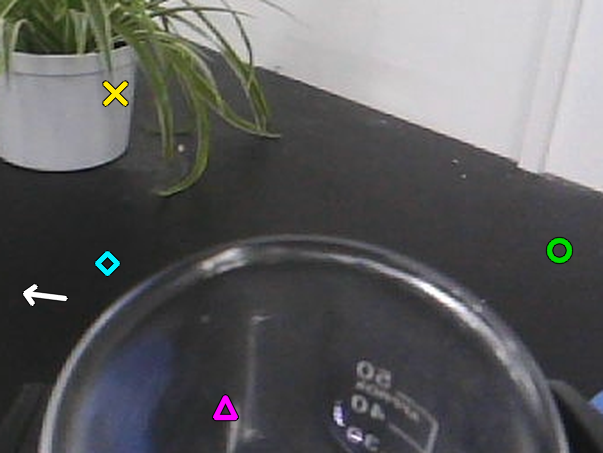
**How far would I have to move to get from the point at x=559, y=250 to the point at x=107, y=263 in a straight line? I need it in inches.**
16.5 in

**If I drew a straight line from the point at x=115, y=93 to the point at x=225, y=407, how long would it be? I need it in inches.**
32.4 in

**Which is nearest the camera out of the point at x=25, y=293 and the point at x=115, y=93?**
The point at x=25, y=293

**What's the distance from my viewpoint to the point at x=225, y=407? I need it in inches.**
4.4 in

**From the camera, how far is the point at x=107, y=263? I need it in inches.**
30.2 in

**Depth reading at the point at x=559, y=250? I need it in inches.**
33.3 in

